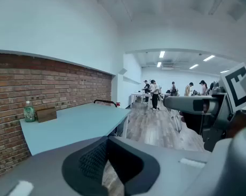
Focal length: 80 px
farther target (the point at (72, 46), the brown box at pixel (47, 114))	the point at (72, 46)
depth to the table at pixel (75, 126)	0.6m
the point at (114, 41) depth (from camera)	1.9m
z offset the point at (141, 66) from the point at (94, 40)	4.8m
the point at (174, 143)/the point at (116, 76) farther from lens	the point at (116, 76)
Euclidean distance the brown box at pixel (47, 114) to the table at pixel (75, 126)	0.3m
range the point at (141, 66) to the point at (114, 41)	4.5m
